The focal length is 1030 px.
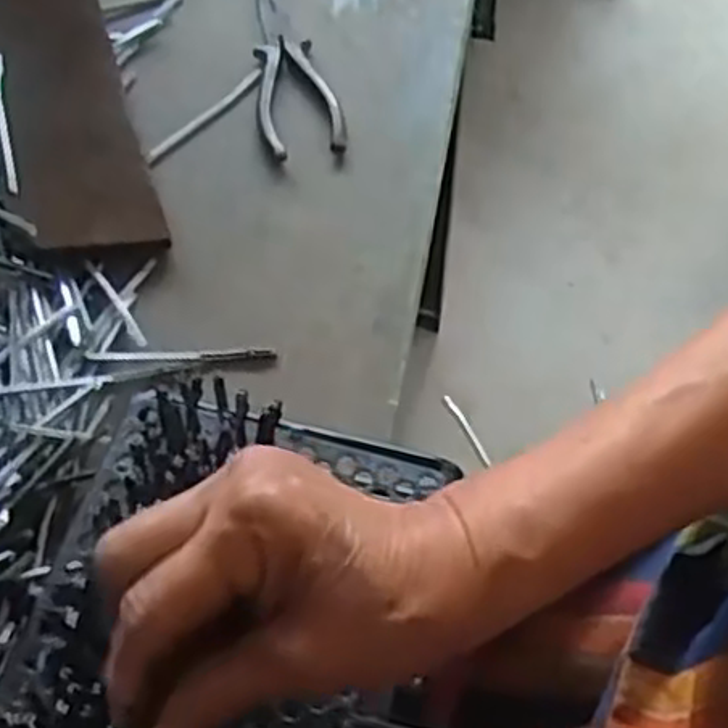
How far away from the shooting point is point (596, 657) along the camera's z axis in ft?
1.492

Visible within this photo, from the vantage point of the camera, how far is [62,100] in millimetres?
621

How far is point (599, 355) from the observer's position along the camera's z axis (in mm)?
1136

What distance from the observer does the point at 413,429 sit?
3.512 ft

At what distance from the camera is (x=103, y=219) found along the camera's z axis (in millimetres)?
585

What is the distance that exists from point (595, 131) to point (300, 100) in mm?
745

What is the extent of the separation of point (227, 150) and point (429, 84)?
0.135 metres

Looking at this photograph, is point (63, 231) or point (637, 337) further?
point (637, 337)

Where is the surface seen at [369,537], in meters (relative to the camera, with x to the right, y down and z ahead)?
(0.002, 0.052, 0.315)

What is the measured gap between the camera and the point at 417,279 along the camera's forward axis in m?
0.577

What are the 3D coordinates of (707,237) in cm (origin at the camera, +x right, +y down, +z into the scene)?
(41.1, -15.1, 120.8)

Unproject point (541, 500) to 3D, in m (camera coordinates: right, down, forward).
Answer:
(0.057, 0.043, 0.330)

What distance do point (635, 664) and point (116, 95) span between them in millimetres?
442

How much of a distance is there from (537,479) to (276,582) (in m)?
0.092

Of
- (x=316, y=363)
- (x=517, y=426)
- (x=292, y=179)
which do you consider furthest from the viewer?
(x=517, y=426)

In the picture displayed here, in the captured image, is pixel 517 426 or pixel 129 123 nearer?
pixel 129 123

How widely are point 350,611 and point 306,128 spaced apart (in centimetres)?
39.4

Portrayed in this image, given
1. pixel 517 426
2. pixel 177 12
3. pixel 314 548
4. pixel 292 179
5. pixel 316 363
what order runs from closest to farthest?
pixel 314 548, pixel 316 363, pixel 292 179, pixel 177 12, pixel 517 426

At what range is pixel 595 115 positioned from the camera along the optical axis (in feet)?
4.300

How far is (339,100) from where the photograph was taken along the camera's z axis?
637 millimetres

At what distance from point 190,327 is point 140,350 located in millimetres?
29

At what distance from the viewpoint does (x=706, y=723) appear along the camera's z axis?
1.214 feet

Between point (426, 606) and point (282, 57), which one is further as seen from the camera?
point (282, 57)
